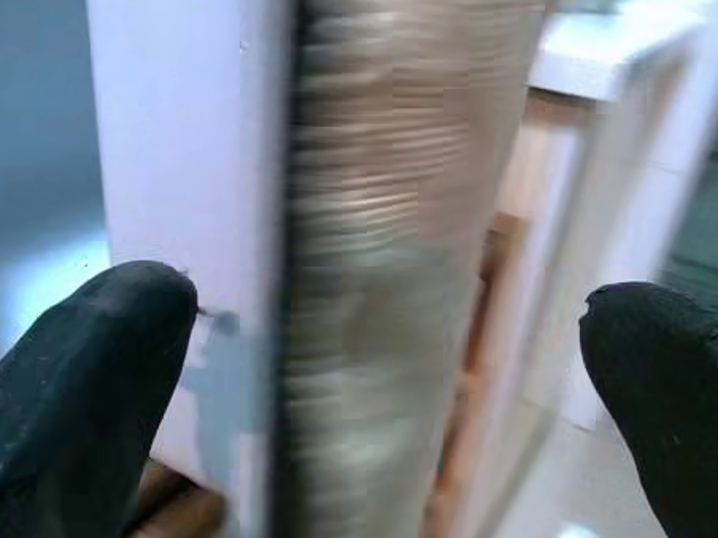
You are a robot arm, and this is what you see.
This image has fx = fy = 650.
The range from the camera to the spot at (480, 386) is 71.9 cm.
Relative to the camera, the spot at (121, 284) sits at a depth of 8.3 cm.
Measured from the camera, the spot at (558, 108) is 57.5 cm away.
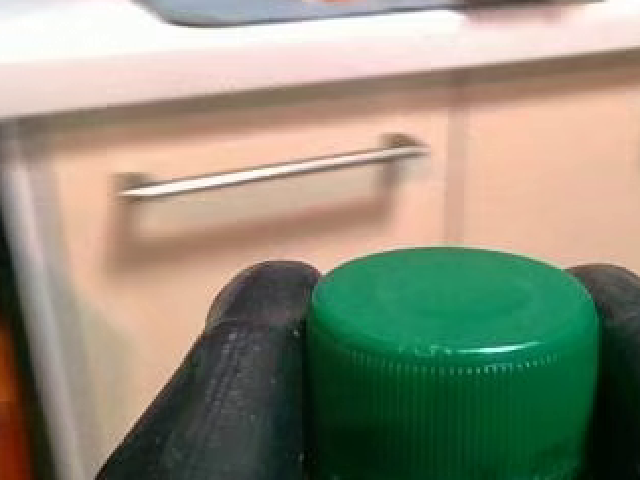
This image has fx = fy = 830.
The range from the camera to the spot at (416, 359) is 6.9 cm.
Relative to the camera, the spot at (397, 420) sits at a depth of 7.1 cm.
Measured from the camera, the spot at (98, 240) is 53.5 cm away.
